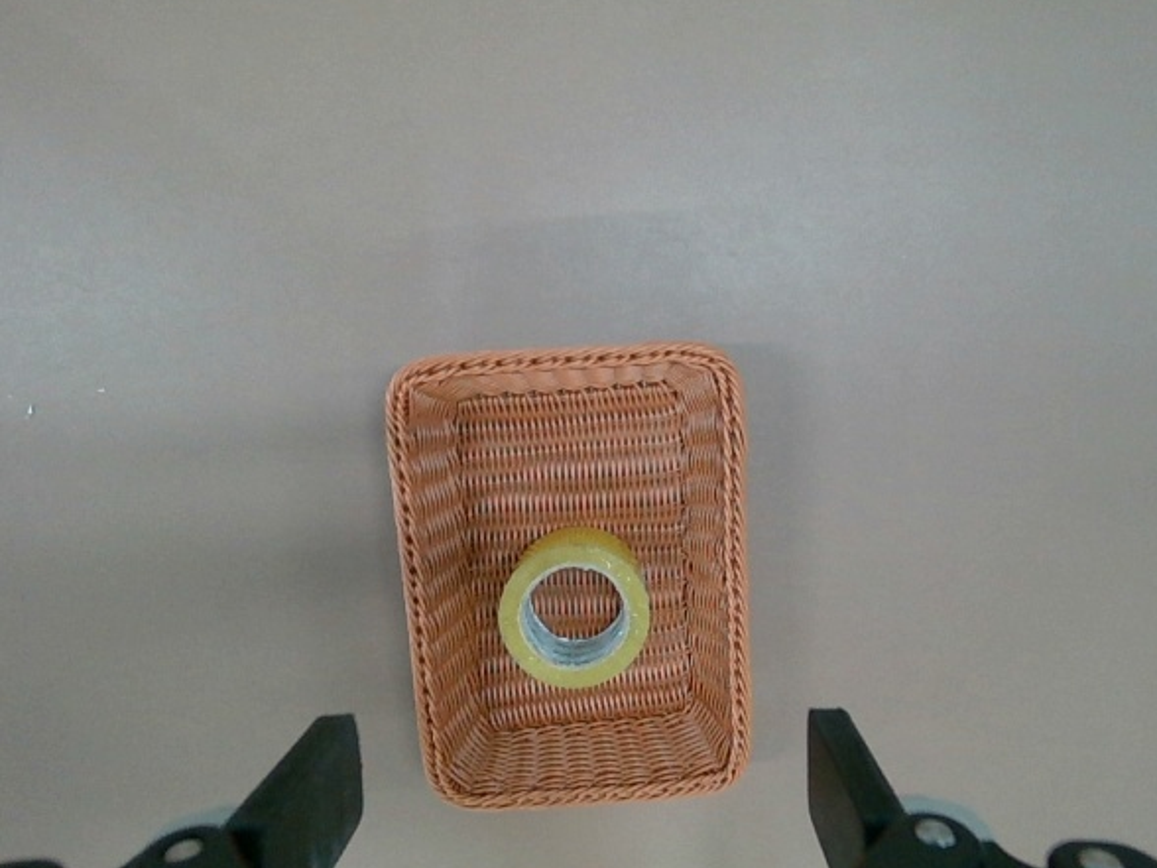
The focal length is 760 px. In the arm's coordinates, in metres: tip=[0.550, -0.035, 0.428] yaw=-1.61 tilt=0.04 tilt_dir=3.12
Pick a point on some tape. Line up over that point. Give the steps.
Tape: at (575, 607)
Where the gripper would land: (614, 438)
Error right in the image ≈ -0.033 m
Error up in the image ≈ -0.134 m
Image right, in the arm's axes = (cos(yaw), sin(yaw)) = (cos(-1.61), sin(-1.61)) = (-0.039, -0.999)
Image up, in the arm's axes = (-sin(yaw), cos(yaw)) = (0.999, -0.039)
Move = error right × image right + error up × image up = -0.033 × (-0.039, -0.999) + (-0.134) × (0.999, -0.039) = (-0.133, 0.038) m
Target = tip + move = (0.550, -0.035) + (-0.133, 0.038) = (0.417, 0.003) m
Length of the move = √((-0.133)² + 0.038²) = 0.138 m
Lined up before the move (within 0.02 m)? 0.138 ≥ 0.02, so no
